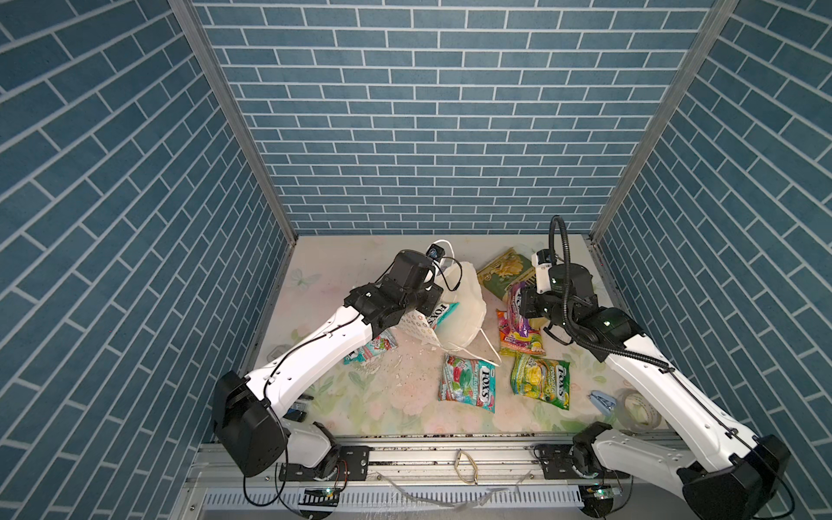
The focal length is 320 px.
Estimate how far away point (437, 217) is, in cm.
121.3
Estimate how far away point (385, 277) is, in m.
0.582
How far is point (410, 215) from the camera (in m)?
1.193
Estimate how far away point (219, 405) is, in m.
0.421
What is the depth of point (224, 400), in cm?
41.0
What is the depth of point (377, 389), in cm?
86.8
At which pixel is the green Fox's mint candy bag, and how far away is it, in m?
(386, 342), 0.927 m
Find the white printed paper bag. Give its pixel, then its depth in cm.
(461, 331), 88.1 cm
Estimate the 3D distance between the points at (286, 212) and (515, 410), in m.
1.012
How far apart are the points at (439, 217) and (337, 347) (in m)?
0.811
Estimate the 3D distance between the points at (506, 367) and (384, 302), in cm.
52.6
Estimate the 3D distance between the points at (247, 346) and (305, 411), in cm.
31.6
